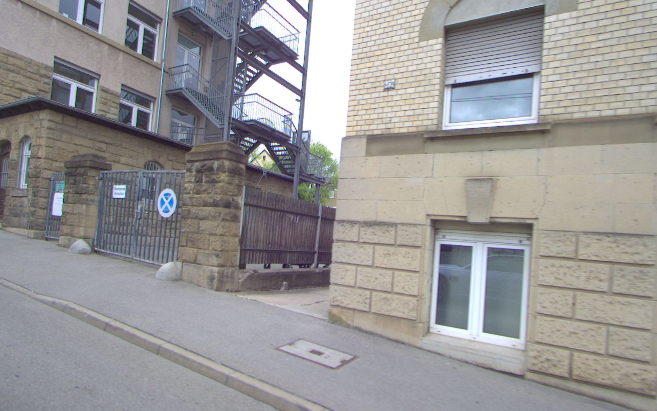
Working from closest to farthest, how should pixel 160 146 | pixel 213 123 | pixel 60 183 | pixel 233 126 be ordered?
pixel 60 183 < pixel 160 146 < pixel 233 126 < pixel 213 123

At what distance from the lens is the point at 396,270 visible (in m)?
5.22

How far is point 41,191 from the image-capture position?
10.6 metres

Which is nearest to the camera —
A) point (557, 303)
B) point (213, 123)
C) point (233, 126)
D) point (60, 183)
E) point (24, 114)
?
point (557, 303)

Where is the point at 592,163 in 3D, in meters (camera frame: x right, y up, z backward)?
(2.87, 0.43, -4.26)

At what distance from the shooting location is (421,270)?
5.04 m

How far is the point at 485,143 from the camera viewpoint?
484 cm

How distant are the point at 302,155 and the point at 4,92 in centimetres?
1261

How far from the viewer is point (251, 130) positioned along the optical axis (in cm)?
1711

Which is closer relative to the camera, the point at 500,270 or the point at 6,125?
the point at 500,270

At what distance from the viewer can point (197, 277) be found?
23.3 feet

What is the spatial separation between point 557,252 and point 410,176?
6.36ft

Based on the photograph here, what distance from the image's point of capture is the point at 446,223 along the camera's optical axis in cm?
524

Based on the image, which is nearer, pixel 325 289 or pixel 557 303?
pixel 557 303

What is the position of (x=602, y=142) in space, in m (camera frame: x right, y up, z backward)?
(2.96, 0.65, -4.25)

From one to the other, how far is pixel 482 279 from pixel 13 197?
13.0 meters

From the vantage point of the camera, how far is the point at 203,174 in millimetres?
7348

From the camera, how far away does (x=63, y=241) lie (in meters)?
9.61

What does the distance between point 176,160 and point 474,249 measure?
12.3 meters

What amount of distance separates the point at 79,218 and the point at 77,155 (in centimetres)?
301

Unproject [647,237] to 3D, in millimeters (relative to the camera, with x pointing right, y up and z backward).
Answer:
(3226, -319, -3936)

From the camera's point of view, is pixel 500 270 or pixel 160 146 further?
pixel 160 146

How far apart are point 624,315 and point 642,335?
23 centimetres
